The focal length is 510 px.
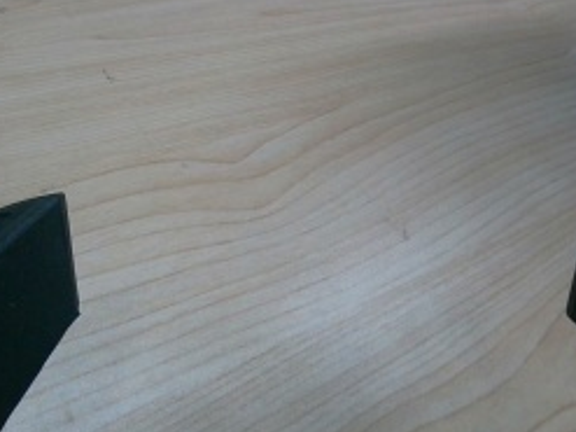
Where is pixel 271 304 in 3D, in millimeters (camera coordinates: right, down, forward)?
(-5, 26, 148)

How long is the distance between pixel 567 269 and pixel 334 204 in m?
0.080

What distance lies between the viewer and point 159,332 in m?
0.138

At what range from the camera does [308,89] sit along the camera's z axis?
0.753 feet

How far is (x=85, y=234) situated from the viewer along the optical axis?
0.158 meters

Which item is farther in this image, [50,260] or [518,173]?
[518,173]

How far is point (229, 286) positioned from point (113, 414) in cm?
4.7

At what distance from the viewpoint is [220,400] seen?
0.417 feet

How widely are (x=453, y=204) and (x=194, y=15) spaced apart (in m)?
0.173

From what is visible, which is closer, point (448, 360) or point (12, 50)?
point (448, 360)

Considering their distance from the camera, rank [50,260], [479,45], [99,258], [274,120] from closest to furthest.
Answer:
1. [50,260]
2. [99,258]
3. [274,120]
4. [479,45]

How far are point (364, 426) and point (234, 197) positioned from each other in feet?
0.281

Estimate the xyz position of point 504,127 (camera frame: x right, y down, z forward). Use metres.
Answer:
(0.096, -0.040, 0.226)

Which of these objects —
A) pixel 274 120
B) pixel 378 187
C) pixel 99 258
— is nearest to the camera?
pixel 99 258

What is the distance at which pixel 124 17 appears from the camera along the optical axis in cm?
25.9

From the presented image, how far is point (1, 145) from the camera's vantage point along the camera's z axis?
0.181 metres

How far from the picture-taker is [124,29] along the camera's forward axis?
0.819ft

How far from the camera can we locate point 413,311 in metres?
0.152

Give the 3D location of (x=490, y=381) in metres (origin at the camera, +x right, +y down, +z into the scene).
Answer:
(0.055, 0.045, 0.139)

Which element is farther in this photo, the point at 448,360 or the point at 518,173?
the point at 518,173

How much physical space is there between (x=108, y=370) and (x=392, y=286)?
8.5 centimetres

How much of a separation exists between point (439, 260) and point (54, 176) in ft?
0.439

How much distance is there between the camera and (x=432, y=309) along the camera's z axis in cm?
15.3
